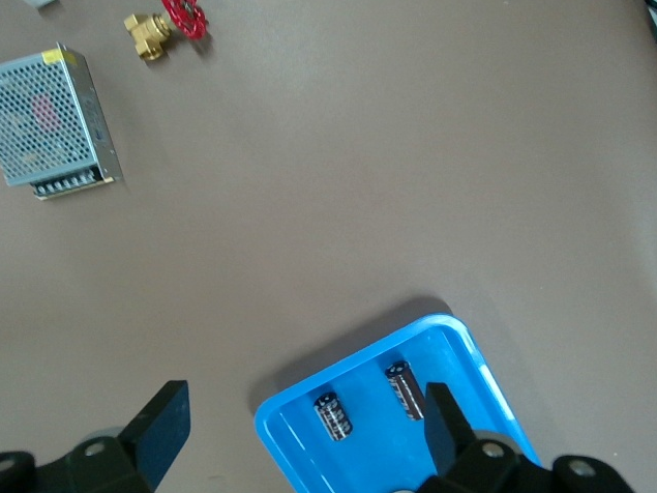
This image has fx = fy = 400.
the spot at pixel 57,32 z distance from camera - 41.5 centimetres.
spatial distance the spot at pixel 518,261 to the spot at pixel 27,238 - 55.2 centimetres.
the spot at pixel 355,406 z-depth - 47.5 centimetres.
